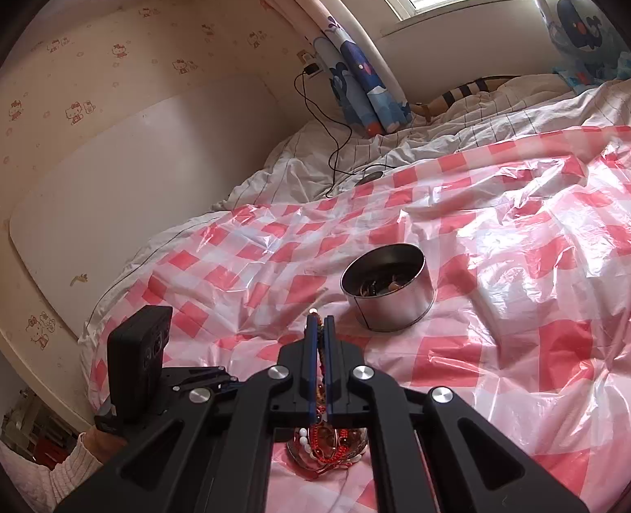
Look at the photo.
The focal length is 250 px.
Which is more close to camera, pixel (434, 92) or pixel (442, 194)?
pixel (442, 194)
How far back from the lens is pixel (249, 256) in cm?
55.1 cm
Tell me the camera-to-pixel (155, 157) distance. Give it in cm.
72.2 cm
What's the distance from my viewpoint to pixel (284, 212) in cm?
72.5 cm
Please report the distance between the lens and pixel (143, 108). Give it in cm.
67.1 cm
